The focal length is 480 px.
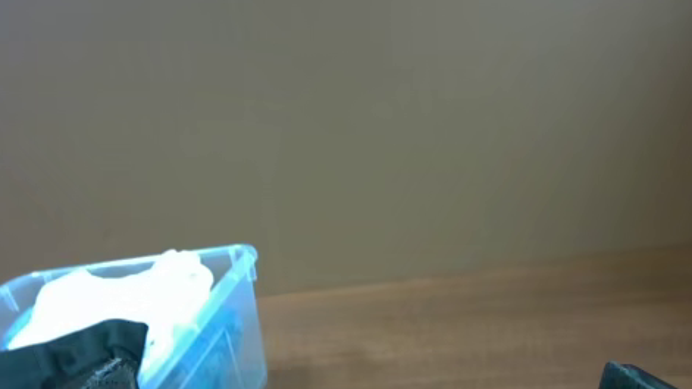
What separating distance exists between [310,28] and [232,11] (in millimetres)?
92

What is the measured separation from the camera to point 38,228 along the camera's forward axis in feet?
2.297

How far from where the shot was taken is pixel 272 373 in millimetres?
495

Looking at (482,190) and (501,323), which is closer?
(501,323)

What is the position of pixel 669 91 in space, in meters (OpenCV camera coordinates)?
(0.374, -0.119, 0.525)

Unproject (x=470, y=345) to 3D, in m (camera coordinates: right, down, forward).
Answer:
(0.127, 0.154, 0.470)

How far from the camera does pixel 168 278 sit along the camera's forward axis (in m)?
0.447

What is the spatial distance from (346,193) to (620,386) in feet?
1.765

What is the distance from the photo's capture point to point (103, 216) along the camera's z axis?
0.679 meters

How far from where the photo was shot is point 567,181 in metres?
0.574

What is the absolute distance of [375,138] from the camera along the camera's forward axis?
590mm

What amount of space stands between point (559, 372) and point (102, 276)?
45.9cm

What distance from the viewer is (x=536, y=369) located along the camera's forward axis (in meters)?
0.415

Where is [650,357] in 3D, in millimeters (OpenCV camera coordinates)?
(269, 144, 395)

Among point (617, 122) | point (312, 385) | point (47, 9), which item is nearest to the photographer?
point (312, 385)

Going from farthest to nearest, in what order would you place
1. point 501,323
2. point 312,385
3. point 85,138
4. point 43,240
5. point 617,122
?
point 43,240, point 85,138, point 617,122, point 501,323, point 312,385

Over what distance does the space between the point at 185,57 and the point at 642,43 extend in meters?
0.529

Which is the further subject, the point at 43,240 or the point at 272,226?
the point at 43,240

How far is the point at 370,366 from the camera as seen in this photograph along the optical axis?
47.3 cm

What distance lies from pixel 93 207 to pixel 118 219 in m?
0.037

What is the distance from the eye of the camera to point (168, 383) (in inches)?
12.40

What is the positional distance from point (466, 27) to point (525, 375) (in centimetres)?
37.3

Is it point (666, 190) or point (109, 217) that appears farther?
point (109, 217)
